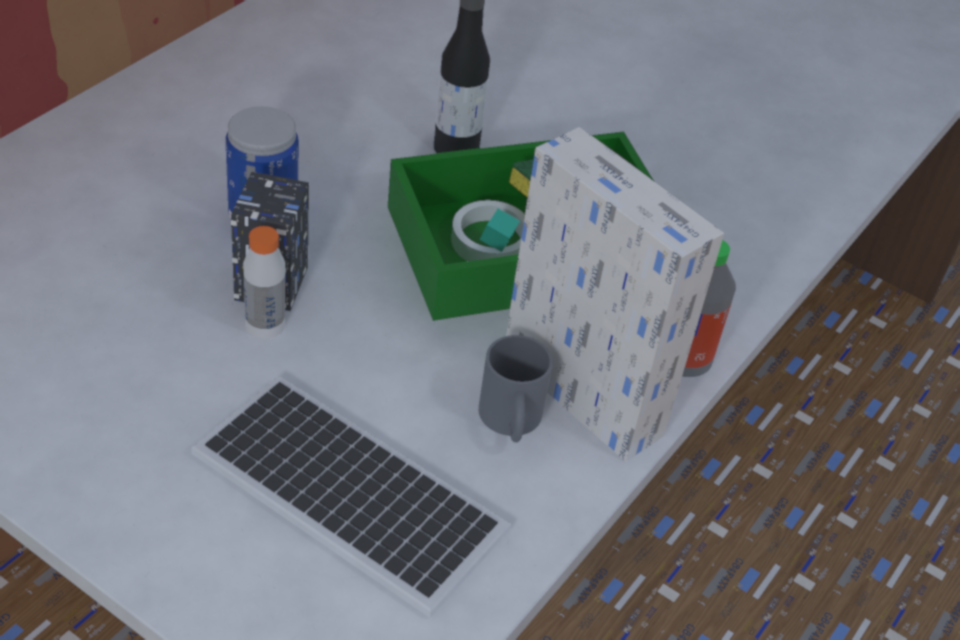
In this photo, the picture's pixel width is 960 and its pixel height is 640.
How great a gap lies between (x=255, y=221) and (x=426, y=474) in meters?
0.33

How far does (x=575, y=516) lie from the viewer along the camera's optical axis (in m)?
1.38

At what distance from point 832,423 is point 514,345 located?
1255mm

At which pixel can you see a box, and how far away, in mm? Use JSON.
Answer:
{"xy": [610, 288], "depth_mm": 1332}

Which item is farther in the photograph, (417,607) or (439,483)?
(439,483)

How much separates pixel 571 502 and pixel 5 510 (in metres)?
0.55

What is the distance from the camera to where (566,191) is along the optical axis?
1320 millimetres

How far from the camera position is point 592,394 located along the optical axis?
143.1cm

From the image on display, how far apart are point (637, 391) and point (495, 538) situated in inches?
7.94

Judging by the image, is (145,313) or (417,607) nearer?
(417,607)

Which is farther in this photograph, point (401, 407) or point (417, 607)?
point (401, 407)

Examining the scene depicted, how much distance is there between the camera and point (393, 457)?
1391mm

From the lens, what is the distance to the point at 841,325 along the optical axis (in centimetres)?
271.9

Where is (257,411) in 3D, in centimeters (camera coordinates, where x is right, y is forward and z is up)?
(-22.8, 141.6, -9.4)

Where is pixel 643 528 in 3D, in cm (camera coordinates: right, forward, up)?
(27.4, 231.9, -35.0)

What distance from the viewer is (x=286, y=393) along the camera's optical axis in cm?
143.8

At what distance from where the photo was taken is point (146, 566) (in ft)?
4.24

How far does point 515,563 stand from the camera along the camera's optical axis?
1.33 metres
